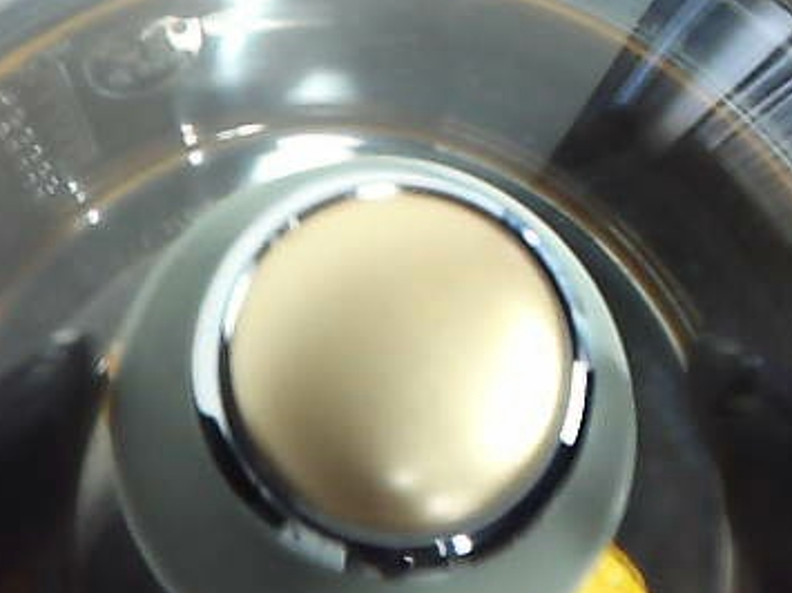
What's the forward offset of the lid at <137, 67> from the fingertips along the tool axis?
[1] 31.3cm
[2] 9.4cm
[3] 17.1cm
2
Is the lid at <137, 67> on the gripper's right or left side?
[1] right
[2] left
2
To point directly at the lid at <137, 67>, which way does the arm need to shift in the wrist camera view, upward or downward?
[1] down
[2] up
2
